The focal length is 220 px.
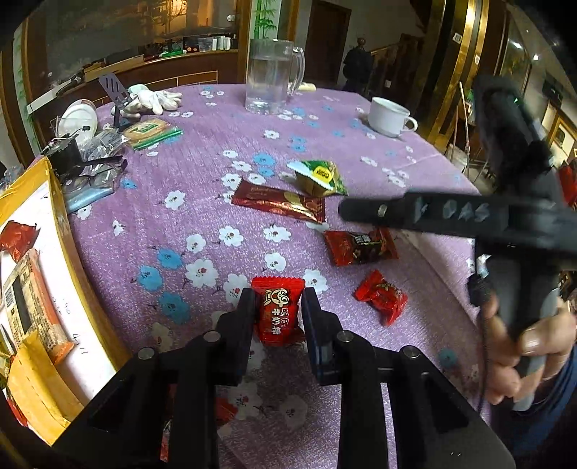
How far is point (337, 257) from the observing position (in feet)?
0.559

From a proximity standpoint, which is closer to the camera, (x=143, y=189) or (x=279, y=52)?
(x=143, y=189)

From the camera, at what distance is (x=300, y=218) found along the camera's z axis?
0.198 meters

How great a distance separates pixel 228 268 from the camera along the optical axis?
0.157 meters

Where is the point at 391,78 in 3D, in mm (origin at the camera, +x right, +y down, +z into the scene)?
(1668, -2302, 2307)

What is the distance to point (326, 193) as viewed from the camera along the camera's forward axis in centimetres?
22.0

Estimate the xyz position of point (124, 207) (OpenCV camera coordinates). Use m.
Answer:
(-0.150, -0.028, 0.180)

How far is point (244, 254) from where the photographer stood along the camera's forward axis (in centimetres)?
16.7

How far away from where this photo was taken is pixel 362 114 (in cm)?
44.1

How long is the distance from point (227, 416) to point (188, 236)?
0.135 metres

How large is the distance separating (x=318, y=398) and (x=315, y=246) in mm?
118

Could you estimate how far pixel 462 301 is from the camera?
155 mm

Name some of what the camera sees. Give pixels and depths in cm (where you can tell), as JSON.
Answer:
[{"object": "red milk candy", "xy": [276, 306], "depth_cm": 11.2}, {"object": "yellow-rimmed box", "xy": [68, 231]}]

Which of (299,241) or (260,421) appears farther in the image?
(299,241)

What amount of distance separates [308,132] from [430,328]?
32.0 centimetres

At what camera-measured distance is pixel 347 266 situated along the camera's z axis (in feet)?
0.566

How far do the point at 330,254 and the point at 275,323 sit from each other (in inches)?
3.45

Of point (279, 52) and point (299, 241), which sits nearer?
point (299, 241)
